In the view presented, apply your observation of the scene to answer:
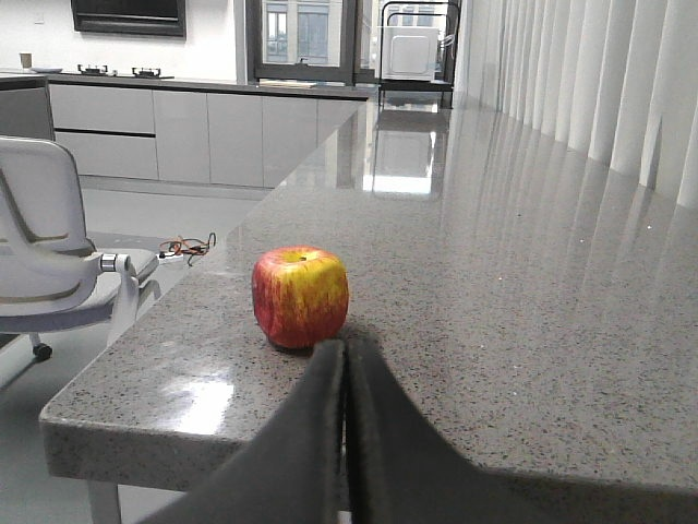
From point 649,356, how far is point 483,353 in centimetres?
12.4

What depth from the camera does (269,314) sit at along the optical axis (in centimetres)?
38.1

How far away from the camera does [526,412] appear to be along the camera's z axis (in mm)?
332

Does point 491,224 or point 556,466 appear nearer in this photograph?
point 556,466

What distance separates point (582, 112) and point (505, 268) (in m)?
1.02

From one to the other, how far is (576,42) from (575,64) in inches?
2.49

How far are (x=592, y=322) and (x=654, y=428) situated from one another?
141 millimetres

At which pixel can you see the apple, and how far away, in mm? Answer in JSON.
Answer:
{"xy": [300, 296], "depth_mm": 366}

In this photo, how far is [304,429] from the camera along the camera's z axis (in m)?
0.08

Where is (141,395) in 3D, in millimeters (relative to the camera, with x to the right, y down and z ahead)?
(-126, 93, 333)

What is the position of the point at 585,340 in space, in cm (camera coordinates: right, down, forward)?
(18.7, 7.5, 42.4)

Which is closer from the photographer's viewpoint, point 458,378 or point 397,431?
point 397,431

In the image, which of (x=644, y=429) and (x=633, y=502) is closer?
(x=633, y=502)

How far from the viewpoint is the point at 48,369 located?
185.7cm

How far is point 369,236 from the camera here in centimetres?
65.9

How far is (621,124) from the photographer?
3.749 ft

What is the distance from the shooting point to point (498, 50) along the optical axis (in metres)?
2.58

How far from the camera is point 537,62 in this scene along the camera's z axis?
1.90m
